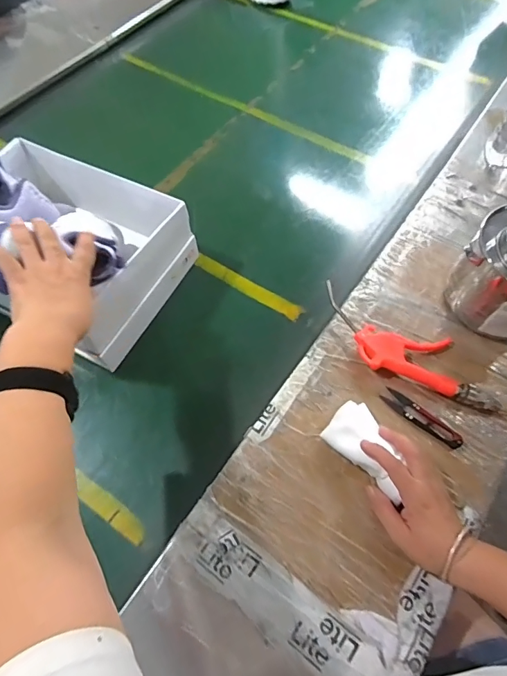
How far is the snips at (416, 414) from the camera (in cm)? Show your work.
Edges: (386, 389), (463, 443)
Real span ≈ 11.2 cm
Span in the image = √((463 - 386)² + (443 - 389)²) = 94 px
Focal length ≈ 420 px
Depth = focal length × real span / span in the image = 420 × 11.2 / 94 = 50.0 cm
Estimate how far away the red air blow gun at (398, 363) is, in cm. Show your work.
Edges: (326, 281), (500, 408)
Real span ≈ 27.4 cm
Span in the image = √((500 - 326)² + (408 - 281)²) = 215 px
Depth = focal length × real span / span in the image = 420 × 27.4 / 215 = 53.5 cm
